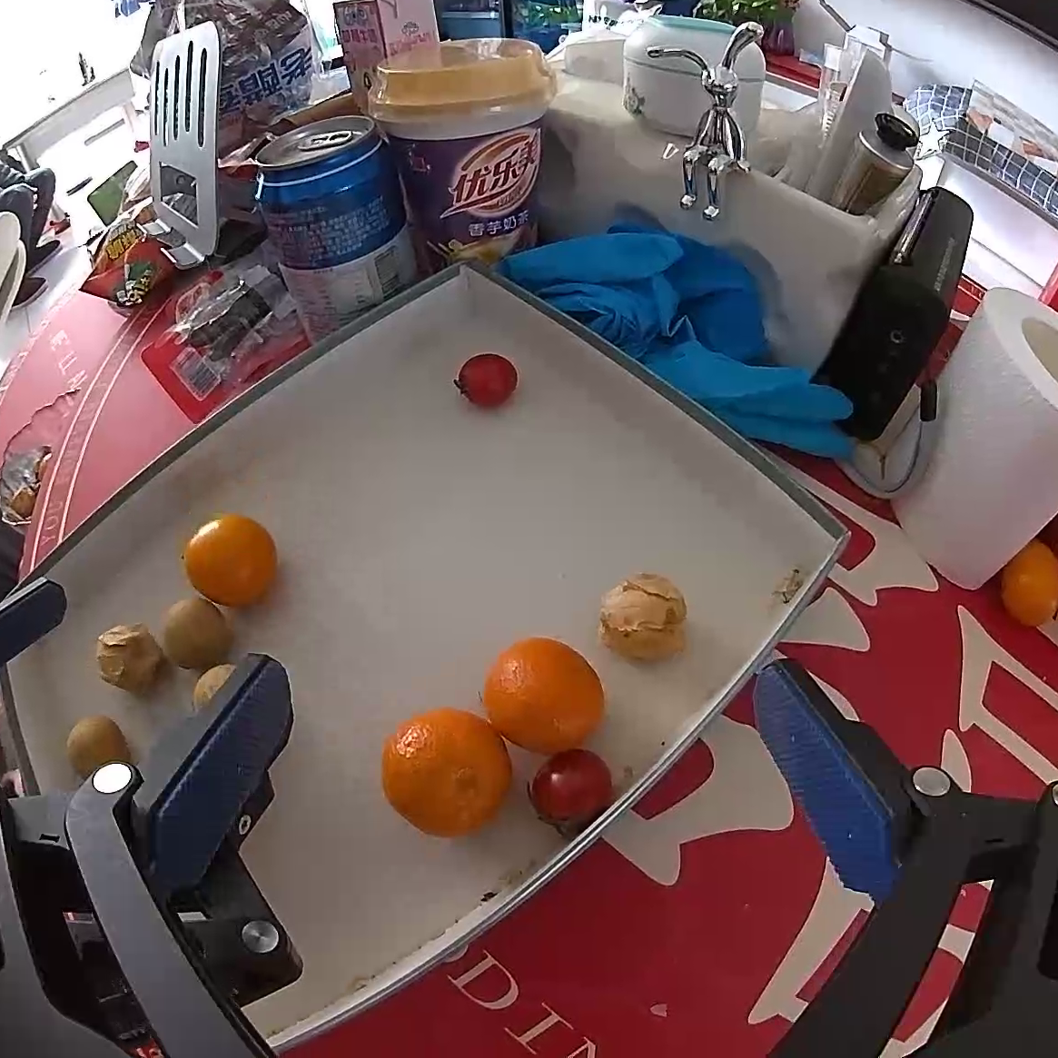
<question>If a caption for this image read 'the physalis is on the left, the orange kumquat is on the right', would the caption contain an error?</question>
<answer>yes</answer>
<question>Which would a tape measure from the camera show a bigger reading for, the cherry tomato at (570,788) or the small red fruit at (487,380)?</question>
<answer>the small red fruit</answer>
<question>Were the physalis swapped with the orange kumquat, would the physalis move toward the right side of the frame?</question>
<answer>no</answer>
